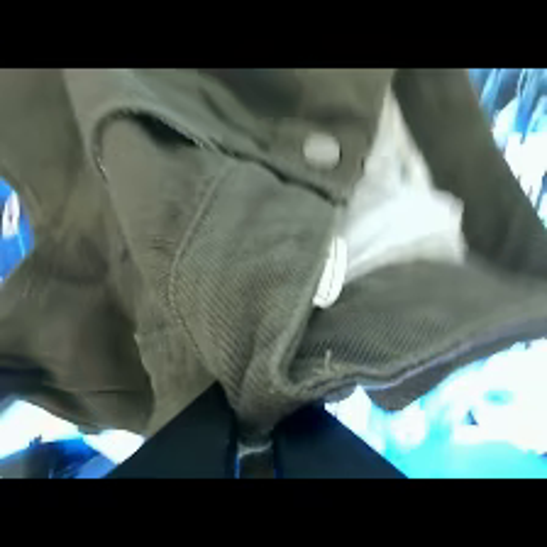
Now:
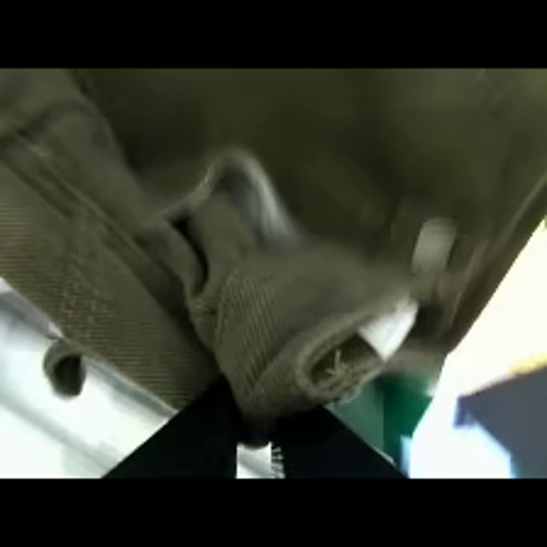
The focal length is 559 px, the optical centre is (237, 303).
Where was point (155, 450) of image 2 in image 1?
on the gripper
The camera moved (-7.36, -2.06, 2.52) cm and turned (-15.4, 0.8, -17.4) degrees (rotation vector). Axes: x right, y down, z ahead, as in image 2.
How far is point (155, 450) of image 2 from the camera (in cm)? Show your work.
Match in image 1: it moves with the camera, so can't triangulate
Estimated depth ≈ 11.2 cm
